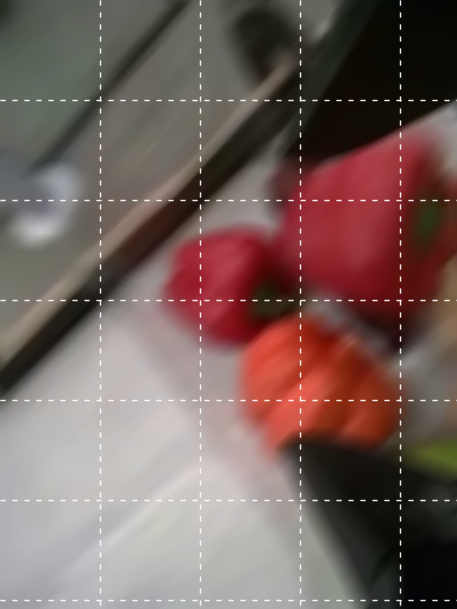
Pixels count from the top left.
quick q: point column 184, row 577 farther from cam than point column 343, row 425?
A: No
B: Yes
B
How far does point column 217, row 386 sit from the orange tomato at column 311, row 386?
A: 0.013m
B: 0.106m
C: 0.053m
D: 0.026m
B
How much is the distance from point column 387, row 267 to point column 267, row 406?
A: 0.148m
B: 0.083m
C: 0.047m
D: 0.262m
B
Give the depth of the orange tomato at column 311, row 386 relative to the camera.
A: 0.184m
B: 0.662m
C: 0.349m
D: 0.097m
A
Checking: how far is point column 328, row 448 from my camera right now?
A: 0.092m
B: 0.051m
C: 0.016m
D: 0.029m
A
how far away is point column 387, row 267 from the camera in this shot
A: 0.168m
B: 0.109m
A
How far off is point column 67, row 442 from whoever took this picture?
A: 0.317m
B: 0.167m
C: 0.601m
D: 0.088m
A
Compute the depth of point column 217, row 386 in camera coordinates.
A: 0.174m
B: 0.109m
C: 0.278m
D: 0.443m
C
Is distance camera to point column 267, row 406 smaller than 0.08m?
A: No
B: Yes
A
